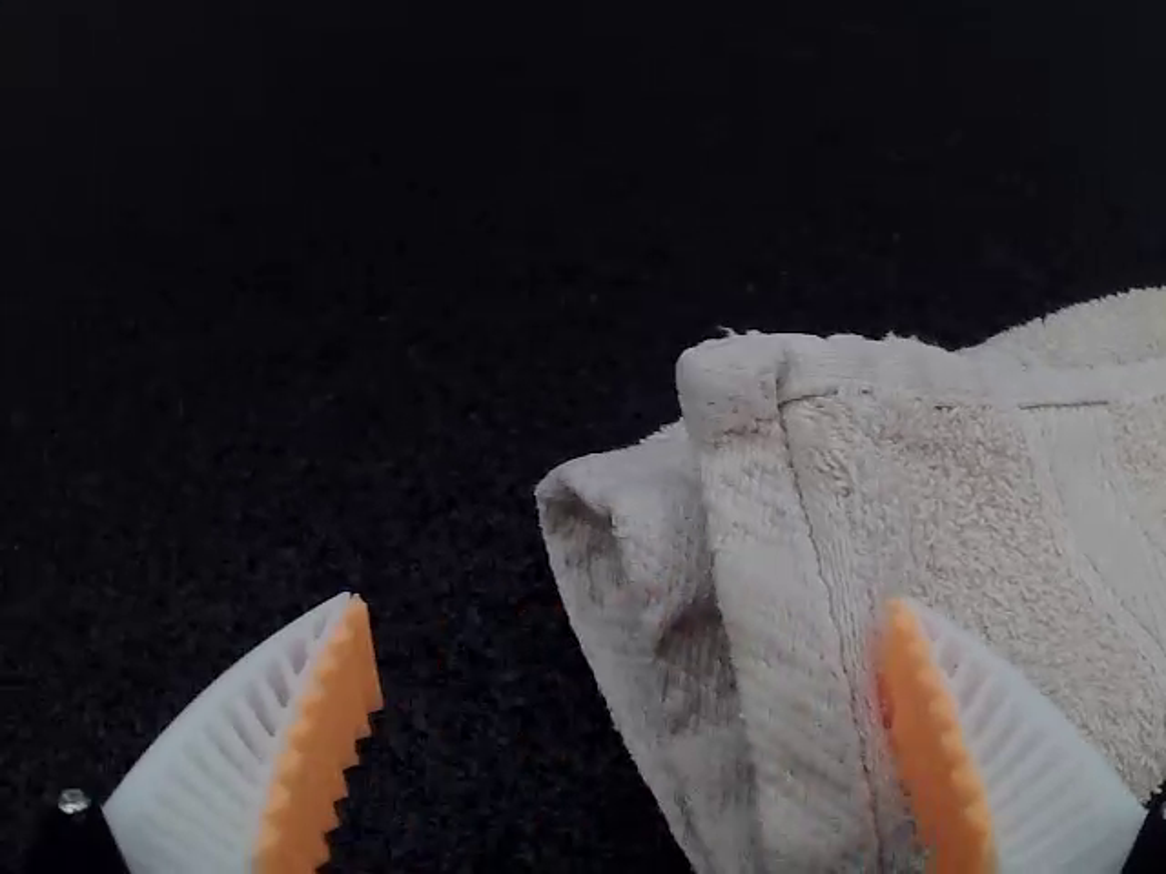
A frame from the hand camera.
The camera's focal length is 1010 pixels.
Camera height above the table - 0.145 metres
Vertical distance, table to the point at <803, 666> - 0.034 metres
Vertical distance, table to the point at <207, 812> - 0.053 metres
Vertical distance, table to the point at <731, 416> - 0.041 metres
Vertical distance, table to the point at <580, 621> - 0.000 metres
